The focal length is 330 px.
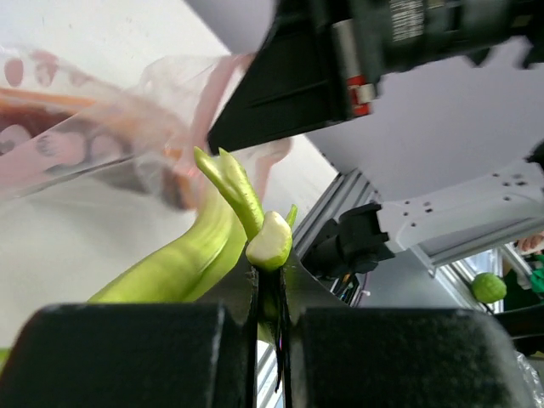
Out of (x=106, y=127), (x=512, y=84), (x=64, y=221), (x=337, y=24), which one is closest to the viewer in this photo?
(x=337, y=24)

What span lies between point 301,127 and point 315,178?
50.2 centimetres

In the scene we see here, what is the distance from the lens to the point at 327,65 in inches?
6.95

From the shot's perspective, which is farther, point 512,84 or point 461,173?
point 461,173

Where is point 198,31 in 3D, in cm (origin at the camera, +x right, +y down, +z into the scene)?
(-15.9, -35.1, 68.8)

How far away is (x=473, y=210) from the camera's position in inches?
15.87

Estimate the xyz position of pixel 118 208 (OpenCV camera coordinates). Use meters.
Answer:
(-0.197, 0.011, 0.412)

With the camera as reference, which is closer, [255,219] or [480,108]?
[255,219]

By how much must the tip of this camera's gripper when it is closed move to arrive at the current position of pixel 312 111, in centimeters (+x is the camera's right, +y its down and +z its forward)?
(2.3, -6.8, 4.0)

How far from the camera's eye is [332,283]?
1.849ft

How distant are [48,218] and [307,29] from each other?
34.2 cm

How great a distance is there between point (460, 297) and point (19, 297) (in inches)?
34.47

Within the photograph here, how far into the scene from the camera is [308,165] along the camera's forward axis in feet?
2.285

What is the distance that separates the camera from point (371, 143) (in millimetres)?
744

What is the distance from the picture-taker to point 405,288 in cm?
68.8

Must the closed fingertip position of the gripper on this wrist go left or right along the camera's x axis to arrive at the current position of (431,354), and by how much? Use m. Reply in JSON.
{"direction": "right", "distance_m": 0.016}

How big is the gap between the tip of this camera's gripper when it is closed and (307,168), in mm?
551

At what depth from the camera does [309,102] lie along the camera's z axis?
188 millimetres

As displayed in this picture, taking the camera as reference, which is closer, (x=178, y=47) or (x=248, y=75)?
(x=248, y=75)

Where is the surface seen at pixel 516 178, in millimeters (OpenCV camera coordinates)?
(290, -25, 390)

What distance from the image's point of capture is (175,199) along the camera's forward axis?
46.4 cm

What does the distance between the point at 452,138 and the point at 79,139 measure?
65.4cm

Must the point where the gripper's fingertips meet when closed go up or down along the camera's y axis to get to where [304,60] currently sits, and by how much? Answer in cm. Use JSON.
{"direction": "up", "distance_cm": 9.4}

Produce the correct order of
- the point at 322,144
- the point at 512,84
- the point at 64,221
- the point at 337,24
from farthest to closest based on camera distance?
the point at 322,144, the point at 512,84, the point at 64,221, the point at 337,24

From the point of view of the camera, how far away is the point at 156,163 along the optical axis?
1.479ft

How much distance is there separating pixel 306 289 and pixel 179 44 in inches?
26.09

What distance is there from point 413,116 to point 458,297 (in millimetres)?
465
